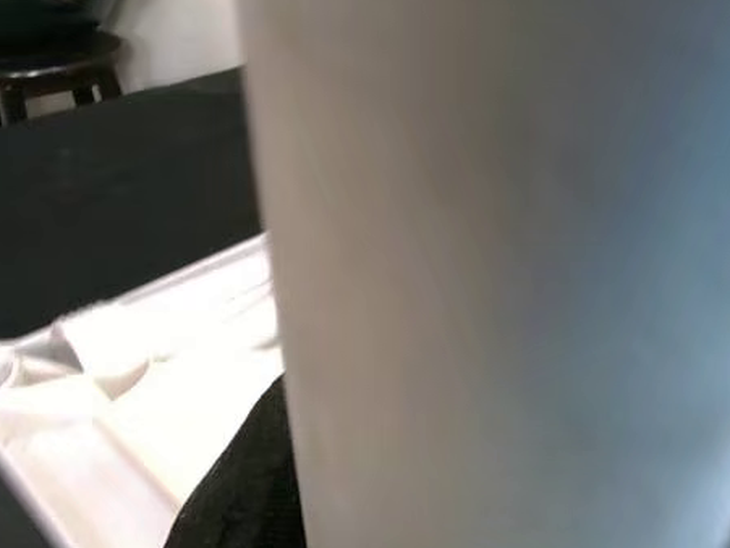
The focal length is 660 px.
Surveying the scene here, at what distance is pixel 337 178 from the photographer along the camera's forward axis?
2.01 inches

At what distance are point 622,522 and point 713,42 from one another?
4.0cm

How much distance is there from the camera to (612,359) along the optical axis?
0.050 meters

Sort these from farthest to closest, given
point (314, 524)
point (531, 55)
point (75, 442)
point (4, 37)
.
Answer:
point (4, 37) > point (75, 442) > point (314, 524) > point (531, 55)

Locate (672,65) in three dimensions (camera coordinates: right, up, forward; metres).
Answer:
(0.020, 0.013, 0.041)

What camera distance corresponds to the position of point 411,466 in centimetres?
5.7

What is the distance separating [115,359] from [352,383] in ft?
1.041

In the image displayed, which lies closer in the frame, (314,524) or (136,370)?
(314,524)

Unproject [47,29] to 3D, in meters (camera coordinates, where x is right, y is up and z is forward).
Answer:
(-0.383, 0.295, 0.822)

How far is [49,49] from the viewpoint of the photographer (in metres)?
0.831

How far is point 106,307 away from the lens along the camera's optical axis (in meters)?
0.362

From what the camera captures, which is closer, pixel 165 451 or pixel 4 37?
pixel 165 451

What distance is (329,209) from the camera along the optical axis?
53mm

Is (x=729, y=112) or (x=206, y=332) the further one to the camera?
(x=206, y=332)

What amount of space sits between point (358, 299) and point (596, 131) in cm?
2.3

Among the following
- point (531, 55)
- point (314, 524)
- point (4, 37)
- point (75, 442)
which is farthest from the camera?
point (4, 37)

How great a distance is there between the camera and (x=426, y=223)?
49mm

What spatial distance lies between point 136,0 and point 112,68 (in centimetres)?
11.7

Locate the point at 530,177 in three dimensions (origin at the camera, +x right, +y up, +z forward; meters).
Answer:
(0.011, 0.007, 0.045)

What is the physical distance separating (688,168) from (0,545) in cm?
32.7

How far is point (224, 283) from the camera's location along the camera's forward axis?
39.3cm

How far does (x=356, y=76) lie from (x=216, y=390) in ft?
1.053

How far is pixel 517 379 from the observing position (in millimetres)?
51
